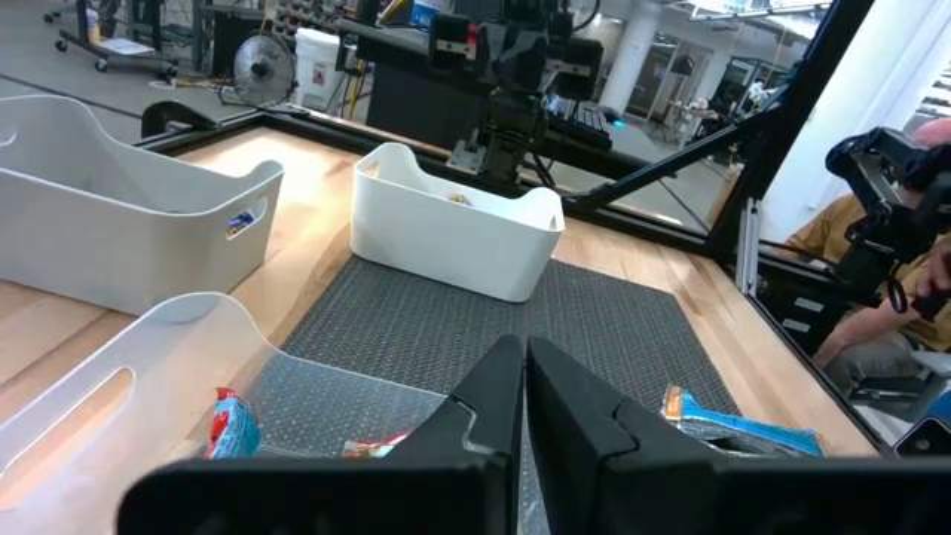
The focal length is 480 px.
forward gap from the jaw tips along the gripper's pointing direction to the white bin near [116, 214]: 7.0 in
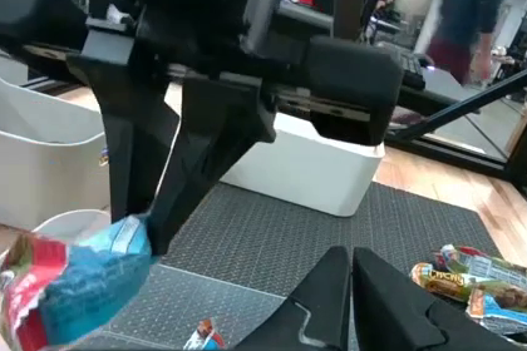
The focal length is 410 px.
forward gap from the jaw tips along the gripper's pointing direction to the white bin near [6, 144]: 7.0 in
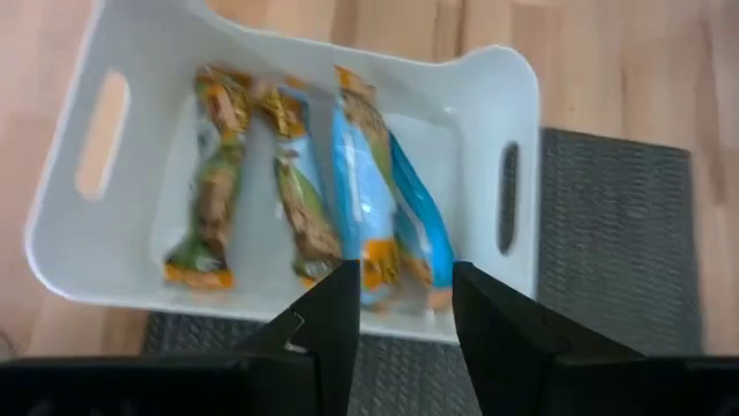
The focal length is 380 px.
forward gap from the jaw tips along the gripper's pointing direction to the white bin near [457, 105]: 5.4 in
